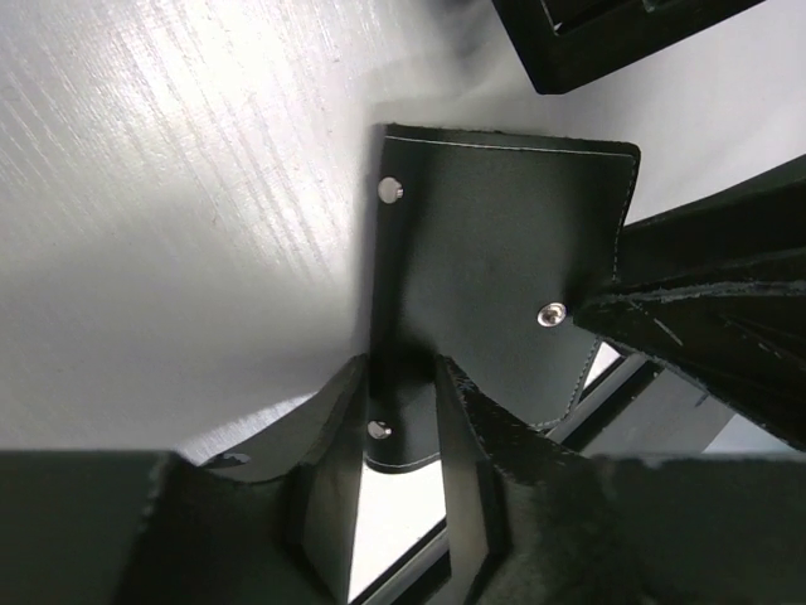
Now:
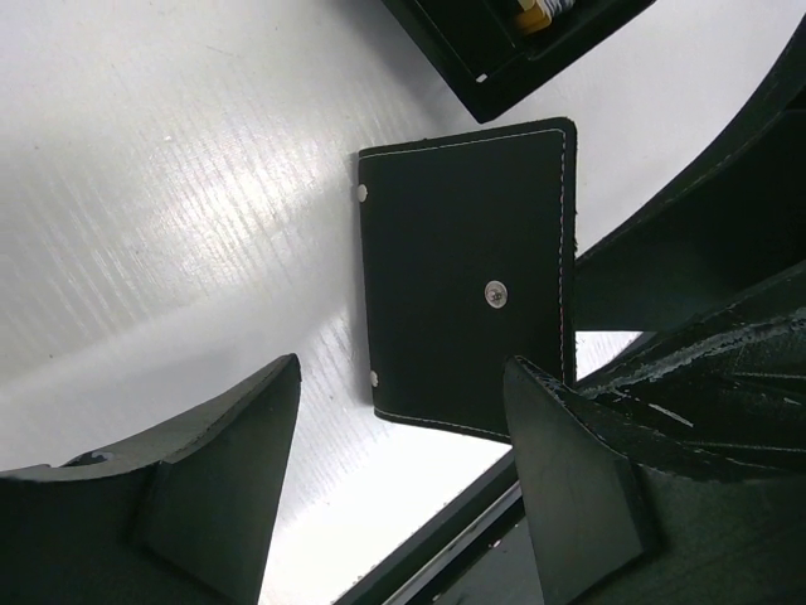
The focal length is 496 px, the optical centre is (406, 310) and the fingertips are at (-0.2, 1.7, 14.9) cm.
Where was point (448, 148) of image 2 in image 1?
[506, 150]
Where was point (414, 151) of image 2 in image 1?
[463, 146]
